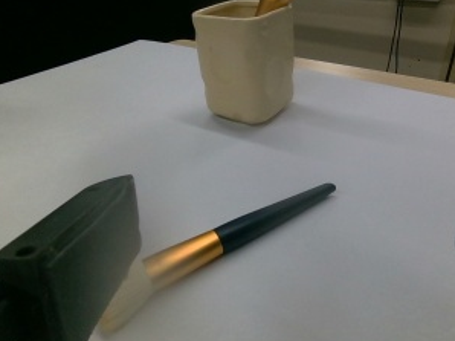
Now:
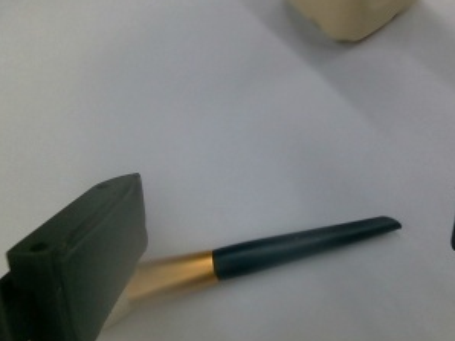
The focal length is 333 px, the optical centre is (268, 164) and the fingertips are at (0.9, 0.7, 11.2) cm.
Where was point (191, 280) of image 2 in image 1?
[200, 251]
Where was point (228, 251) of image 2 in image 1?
[227, 224]
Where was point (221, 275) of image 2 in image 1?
[224, 240]
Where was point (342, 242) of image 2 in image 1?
[303, 207]
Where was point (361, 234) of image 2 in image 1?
[313, 197]
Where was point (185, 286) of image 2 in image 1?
[195, 259]
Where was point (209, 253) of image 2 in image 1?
[210, 231]
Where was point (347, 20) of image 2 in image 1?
[256, 106]
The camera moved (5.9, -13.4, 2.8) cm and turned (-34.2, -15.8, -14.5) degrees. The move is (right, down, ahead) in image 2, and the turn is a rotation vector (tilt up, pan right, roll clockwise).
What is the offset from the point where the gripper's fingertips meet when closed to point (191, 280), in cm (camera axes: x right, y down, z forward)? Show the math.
Match in image 1: (200, 251)
Lens distortion: small
With the camera's turn undone = (200, 251) rotated by (34.2, 15.8, 14.5) degrees = (300, 38)
Disparity in y = 38 − 280 = -242 px
Pixels from centre = 38 − 164 = -126 px
Depth = (focal length × move down − pixels from centre × move ahead) / disparity = (333 × (-13.4) − (-126) × 2.8) / (-242) = (-4462.2 − (-352.8)) / (-242) = -4109.4 / (-242) = 17.0 cm
Right of the camera = (x − centre x) × depth / focal length = (191 − 268) × 17.0 / 333 = -3.9 cm
Down from the camera = (y − centre y) × depth / focal length = (280 − 164) × 17.0 / 333 = 5.9 cm
From the fingertips = (right, down, depth) − fingertips = (-3.9, 5.9, 17.0) − (0.9, 0.7, 11.2) = (-4.8, 5.2, 5.8) cm
Between the fingers? no
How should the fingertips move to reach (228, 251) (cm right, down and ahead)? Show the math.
Match in image 1: (227, 224)
Lens distortion: small
With the camera's turn undone = (227, 224) rotated by (34.2, 15.8, 14.5) degrees = (334, 16)
Disparity in y = 16 − 251 = -235 px
Pixels from centre = 16 − 164 = -148 px
Depth = (focal length × move down − pixels from centre × move ahead) / disparity = (333 × (-13.4) − (-148) × 2.8) / (-235) = (-4462.2 − (-414.4)) / (-235) = -4047.8 / (-235) = 17.2 cm
Right of the camera = (x − centre x) × depth / focal length = (228 − 268) × 17.2 / 333 = -2.1 cm
Down from the camera = (y − centre y) × depth / focal length = (251 − 164) × 17.2 / 333 = 4.5 cm
From the fingertips = (right, down, depth) − fingertips = (-2.1, 4.5, 17.2) − (0.9, 0.7, 11.2) = (-3.0, 3.8, 6.0) cm
Between the fingers? no
